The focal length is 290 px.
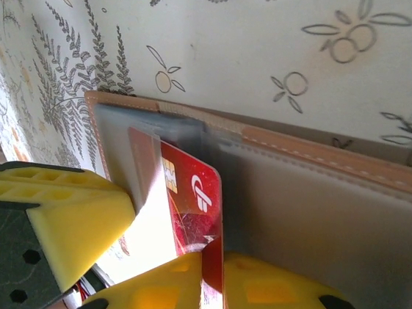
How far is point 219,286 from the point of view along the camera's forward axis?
8.7 centimetres

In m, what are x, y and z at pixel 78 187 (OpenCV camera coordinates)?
(-0.056, 0.015, 0.127)

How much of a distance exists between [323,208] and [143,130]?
6.4cm

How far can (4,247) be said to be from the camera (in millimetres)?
103

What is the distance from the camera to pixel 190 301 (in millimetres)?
62

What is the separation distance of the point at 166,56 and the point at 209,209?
0.053 m

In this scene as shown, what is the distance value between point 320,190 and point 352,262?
20 millimetres

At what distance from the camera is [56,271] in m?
0.107

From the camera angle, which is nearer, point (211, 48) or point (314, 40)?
point (314, 40)

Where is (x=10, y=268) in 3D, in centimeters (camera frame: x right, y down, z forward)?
(-7.2, 4.2, 10.5)

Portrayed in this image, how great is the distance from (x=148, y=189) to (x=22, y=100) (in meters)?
0.221

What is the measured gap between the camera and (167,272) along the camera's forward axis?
0.075 metres

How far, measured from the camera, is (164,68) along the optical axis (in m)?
0.100

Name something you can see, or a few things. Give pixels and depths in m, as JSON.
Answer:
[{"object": "holder", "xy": [324, 200], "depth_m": 0.069}, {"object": "red credit card", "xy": [188, 189], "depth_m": 0.089}]

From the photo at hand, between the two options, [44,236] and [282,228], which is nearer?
[282,228]

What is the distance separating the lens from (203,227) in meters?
0.088

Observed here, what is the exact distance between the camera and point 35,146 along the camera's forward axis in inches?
11.81

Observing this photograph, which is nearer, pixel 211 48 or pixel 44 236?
pixel 211 48
